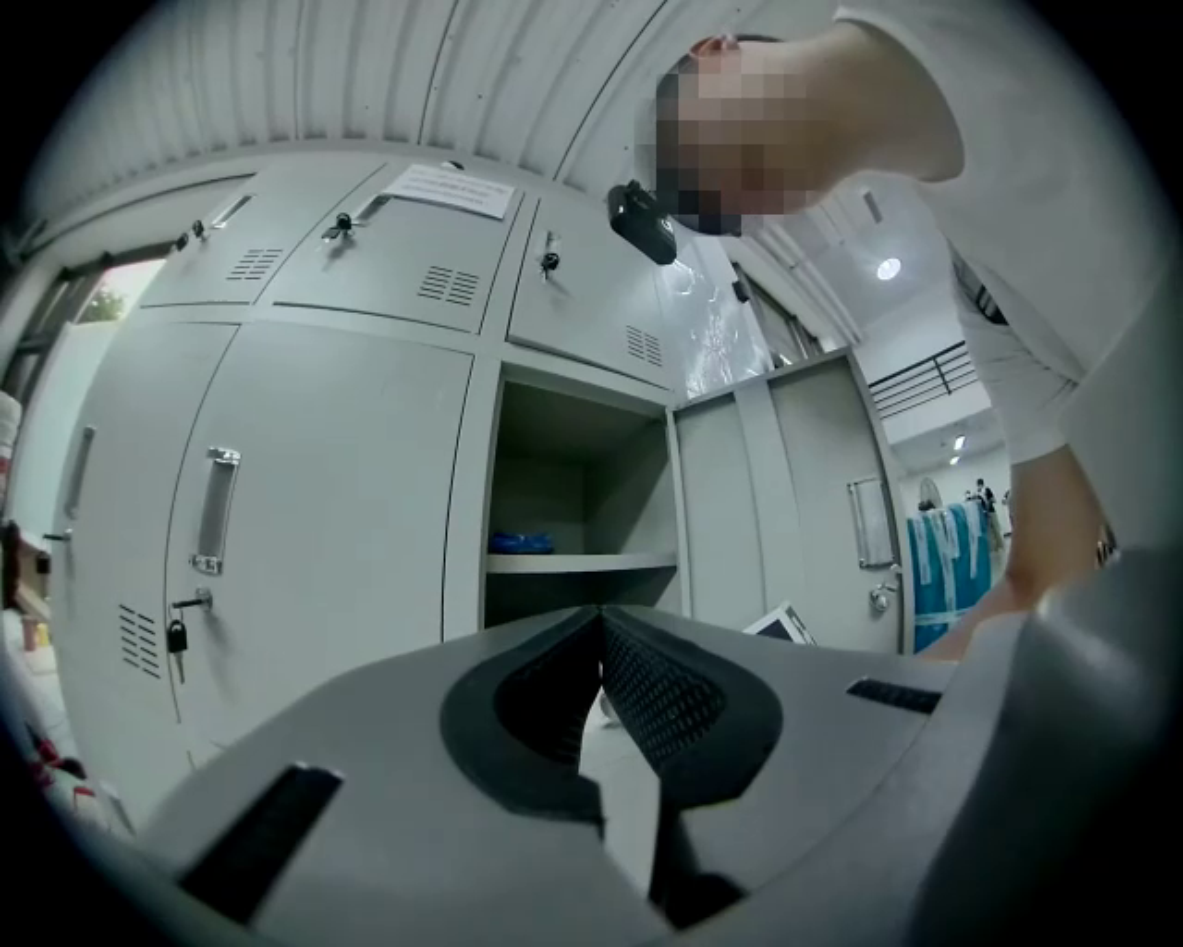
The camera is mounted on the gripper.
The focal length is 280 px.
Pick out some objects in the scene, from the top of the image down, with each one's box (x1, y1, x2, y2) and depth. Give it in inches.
grey metal locker: [508, 194, 669, 388], 14.9 in
clear plastic sheet: [658, 228, 773, 400], 25.5 in
blue object: [488, 533, 555, 555], 16.3 in

